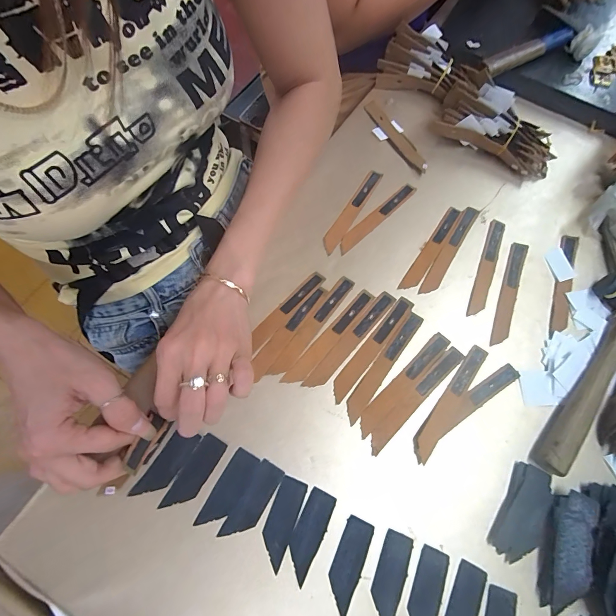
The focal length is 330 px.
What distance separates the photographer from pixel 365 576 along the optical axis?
10.39 inches

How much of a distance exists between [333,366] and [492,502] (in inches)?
7.04

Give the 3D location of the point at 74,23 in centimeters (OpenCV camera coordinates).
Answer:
(-11.8, -14.4, 16.8)

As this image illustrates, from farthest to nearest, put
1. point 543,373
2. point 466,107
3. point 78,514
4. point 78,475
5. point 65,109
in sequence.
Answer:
point 466,107 > point 543,373 > point 78,514 > point 78,475 > point 65,109

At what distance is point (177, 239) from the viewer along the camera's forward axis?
362 millimetres

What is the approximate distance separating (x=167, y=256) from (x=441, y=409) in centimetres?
31.8

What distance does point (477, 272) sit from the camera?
0.363m

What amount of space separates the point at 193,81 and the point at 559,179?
1.428ft

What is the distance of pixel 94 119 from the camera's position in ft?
0.656

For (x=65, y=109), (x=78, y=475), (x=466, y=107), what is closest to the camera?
(x=65, y=109)

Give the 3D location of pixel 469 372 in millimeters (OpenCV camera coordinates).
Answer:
(158, 63, 325)

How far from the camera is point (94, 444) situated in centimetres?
24.0

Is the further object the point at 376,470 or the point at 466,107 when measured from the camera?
the point at 466,107

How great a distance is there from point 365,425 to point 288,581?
0.133m

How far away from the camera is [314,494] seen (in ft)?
0.927

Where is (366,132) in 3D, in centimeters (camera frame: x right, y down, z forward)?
(7.5, -22.6, 42.8)

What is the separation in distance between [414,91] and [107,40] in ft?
1.289

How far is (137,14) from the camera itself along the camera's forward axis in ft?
0.601

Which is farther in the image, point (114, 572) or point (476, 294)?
point (476, 294)

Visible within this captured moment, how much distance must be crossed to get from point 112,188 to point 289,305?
179mm

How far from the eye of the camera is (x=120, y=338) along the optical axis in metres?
0.377

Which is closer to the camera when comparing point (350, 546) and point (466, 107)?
point (350, 546)

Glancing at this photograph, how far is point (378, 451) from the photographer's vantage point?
0.294 m
